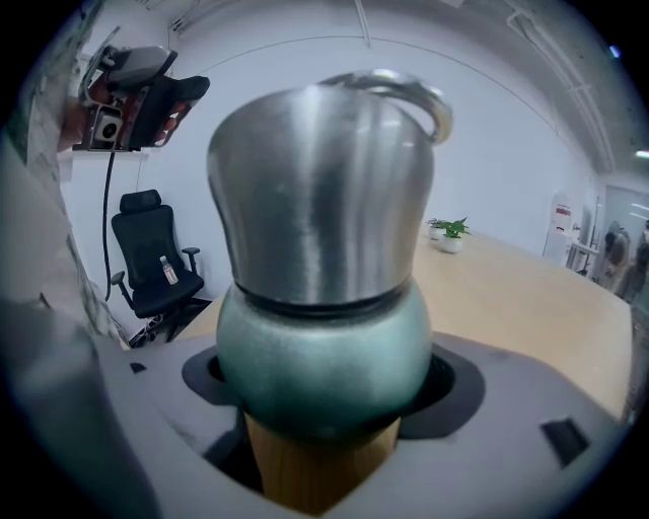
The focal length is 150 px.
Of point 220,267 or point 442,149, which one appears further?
point 220,267

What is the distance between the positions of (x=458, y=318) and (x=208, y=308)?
0.320 metres

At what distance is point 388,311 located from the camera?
56mm

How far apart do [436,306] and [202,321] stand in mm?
296

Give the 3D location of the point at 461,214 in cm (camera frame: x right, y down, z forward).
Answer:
(92.5, -29.3, 82.8)

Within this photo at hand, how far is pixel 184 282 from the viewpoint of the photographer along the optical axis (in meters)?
0.879

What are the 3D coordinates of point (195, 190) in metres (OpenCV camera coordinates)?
(-0.983, -0.503, 0.886)

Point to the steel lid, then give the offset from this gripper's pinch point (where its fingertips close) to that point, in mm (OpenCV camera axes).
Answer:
(318, 193), offset (4, -76, -55)

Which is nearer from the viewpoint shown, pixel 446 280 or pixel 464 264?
pixel 446 280

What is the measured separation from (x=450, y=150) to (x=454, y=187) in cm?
24.1

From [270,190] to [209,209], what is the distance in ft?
4.116

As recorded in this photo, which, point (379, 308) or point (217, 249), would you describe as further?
point (217, 249)

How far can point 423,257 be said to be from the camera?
33.0cm

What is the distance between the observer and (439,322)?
14.3cm

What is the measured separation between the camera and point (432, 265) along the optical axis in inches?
11.45

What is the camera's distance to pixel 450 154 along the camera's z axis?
2.324ft

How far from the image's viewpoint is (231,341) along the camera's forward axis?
2.17 inches

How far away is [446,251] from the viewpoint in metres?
0.360
